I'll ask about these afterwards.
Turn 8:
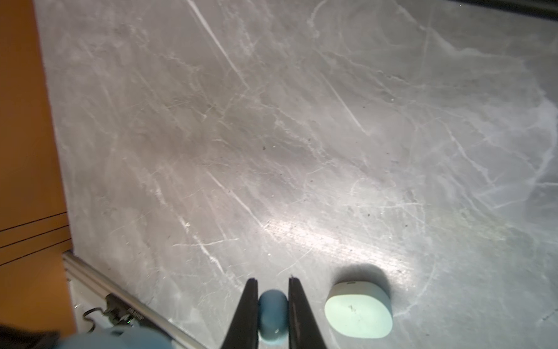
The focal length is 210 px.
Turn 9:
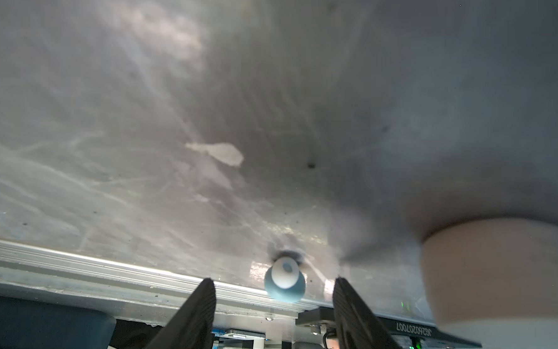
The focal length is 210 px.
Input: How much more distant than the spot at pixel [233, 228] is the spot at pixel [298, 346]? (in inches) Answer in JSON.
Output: {"result_in": 17.7}
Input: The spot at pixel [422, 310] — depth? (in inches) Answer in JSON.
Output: {"result_in": 6.5}
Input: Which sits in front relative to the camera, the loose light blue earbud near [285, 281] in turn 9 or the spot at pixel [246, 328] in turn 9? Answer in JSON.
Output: {"result": "loose light blue earbud near [285, 281] in turn 9"}
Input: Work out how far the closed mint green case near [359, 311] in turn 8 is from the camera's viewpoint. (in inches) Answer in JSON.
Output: {"result_in": 7.6}
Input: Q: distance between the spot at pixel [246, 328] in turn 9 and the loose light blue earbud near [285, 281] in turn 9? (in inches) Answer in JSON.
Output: {"result_in": 14.5}
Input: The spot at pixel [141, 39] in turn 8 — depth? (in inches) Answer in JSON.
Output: {"result_in": 11.1}
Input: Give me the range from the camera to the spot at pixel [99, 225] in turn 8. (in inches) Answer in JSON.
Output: {"result_in": 17.0}
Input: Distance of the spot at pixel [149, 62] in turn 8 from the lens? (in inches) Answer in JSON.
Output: {"result_in": 11.1}
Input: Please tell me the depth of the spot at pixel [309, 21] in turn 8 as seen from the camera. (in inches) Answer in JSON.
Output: {"result_in": 7.4}
